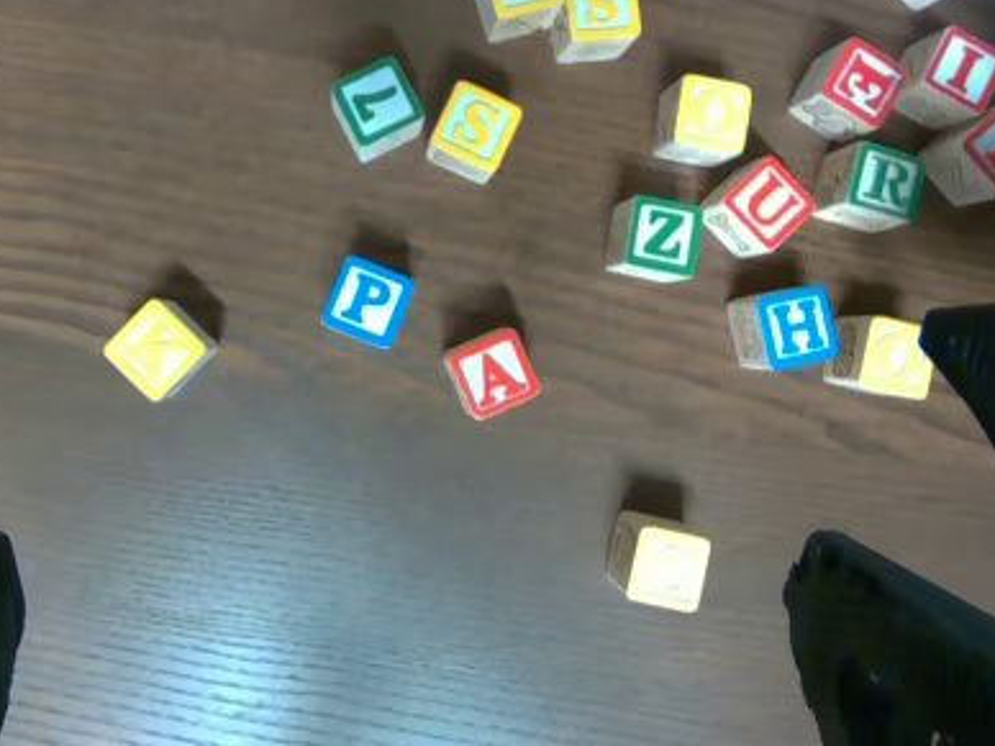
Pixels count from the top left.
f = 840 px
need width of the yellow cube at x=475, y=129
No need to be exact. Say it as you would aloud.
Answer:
three centimetres
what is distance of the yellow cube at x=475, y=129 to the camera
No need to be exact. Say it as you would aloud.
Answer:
thirty-four centimetres
